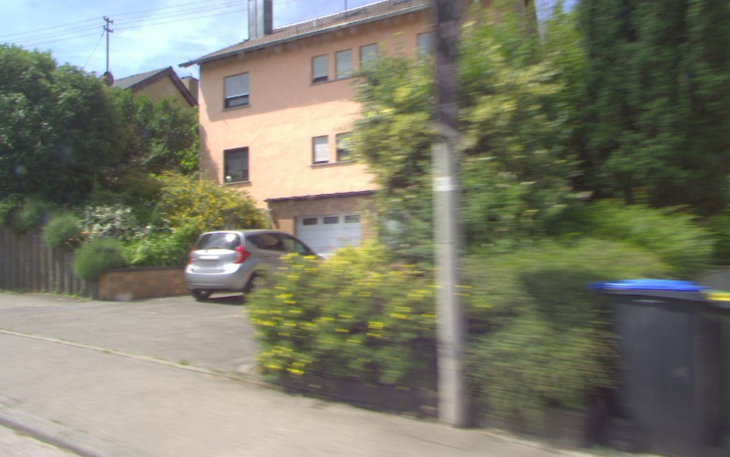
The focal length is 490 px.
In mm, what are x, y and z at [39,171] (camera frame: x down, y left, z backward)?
(-1346, 8030, -12241)

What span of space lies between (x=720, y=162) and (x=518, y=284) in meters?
4.03

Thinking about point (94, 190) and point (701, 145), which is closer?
point (701, 145)

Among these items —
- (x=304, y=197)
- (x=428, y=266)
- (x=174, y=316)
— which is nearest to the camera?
(x=428, y=266)

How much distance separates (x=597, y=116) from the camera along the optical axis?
6.44 m

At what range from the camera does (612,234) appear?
5.36 meters

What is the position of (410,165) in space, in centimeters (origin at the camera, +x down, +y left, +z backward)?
(-72, -54, -581)

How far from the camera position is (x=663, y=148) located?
5887 mm

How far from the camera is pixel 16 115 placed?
11.7m

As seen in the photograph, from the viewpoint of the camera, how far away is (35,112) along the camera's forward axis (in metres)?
11.9

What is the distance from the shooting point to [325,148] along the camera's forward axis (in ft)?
56.5

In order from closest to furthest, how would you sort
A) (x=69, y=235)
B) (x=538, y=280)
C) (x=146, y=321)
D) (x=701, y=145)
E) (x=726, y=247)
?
(x=538, y=280) < (x=701, y=145) < (x=146, y=321) < (x=726, y=247) < (x=69, y=235)

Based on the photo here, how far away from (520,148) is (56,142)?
11.9 meters

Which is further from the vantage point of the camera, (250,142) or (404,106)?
(250,142)

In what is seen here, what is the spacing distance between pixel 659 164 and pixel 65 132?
13.5 metres

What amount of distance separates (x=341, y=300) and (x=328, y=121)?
1350cm

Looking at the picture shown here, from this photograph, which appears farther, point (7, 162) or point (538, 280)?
point (7, 162)

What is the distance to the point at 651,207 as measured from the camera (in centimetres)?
620

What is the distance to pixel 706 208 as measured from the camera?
6.42 metres

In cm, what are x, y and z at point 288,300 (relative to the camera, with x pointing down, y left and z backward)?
(58, 64, -415)

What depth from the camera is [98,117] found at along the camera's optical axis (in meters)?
13.8

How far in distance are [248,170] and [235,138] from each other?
10.3ft

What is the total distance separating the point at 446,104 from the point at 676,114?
4.10 meters
